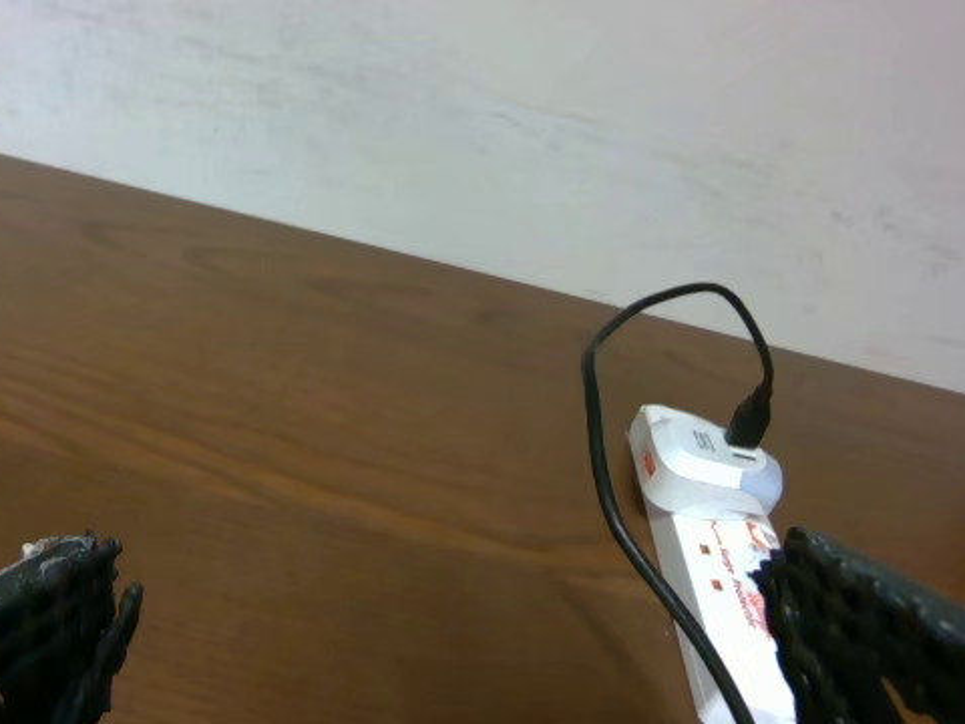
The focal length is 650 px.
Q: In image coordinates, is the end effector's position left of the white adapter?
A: yes
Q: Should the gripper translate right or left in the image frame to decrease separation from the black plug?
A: right
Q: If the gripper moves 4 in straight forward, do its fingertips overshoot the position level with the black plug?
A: no
